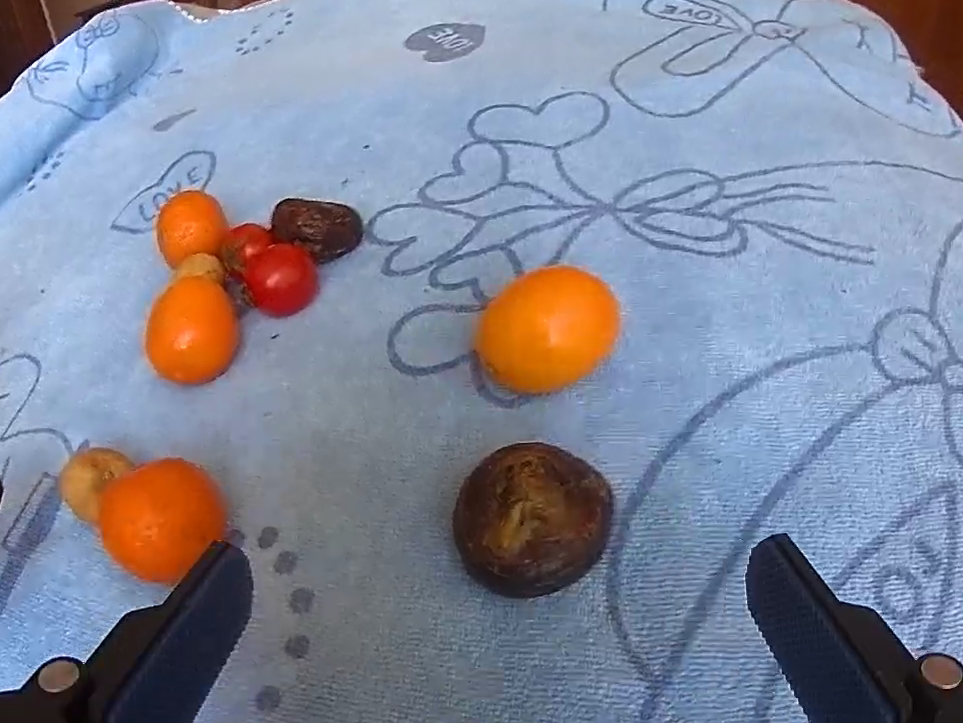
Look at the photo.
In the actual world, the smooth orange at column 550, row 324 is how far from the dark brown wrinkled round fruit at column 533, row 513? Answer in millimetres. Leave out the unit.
57
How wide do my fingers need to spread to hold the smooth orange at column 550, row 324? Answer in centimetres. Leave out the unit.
4.3
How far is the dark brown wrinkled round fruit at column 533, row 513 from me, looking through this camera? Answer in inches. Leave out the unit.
5.6
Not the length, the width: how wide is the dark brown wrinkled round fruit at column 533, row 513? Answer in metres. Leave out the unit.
0.039
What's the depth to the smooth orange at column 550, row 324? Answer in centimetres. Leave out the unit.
17.5
